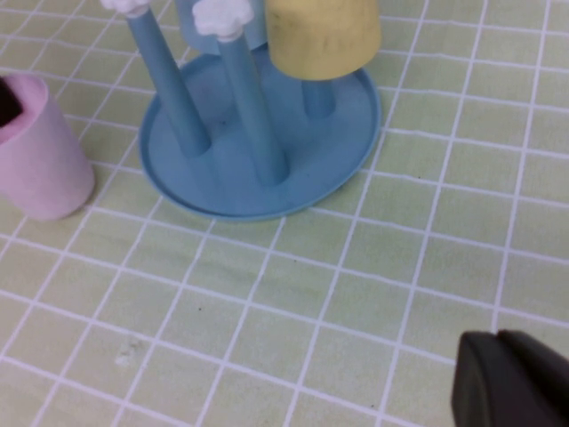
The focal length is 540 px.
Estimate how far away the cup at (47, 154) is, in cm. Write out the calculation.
True span ~ 10.4 cm
Edge pixels: (47, 88), (47, 220)
Span in pixels = 220 - 88 = 132 px
Depth = focal length * true span / span in pixels = 540 * 10.4 / 132 = 42.5 cm
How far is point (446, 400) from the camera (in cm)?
31.8
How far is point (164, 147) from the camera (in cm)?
45.2
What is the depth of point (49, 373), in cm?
36.5
